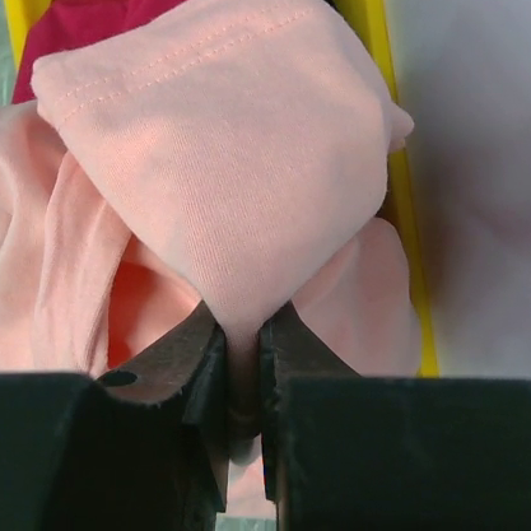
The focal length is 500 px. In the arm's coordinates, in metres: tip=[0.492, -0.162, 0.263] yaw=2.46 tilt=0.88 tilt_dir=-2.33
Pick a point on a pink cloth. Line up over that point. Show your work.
Pink cloth: pixel (89, 9)
Spot straight below the gripper: (237, 248)
Gap right in the image ≈ -0.099 m
Gap up in the image ≈ 0.160 m
Image right, in the arm's axes = (cos(yaw), sin(yaw)) = (cos(2.46), sin(2.46)) = (-0.777, 0.630)
Image up, in the arm's axes = (-sin(yaw), cos(yaw)) = (-0.630, -0.777)
Move = gap right × image right + gap up × image up = -0.099 × (-0.777, 0.630) + 0.160 × (-0.630, -0.777) = (-0.024, -0.187) m
Goal = tip + move = (0.492, -0.162) + (-0.024, -0.187) = (0.468, -0.349) m
Length of the move = √((-0.024)² + (-0.187)²) = 0.189 m
Lined up before the move (within 0.02 m)? 0.189 ≥ 0.02, so no
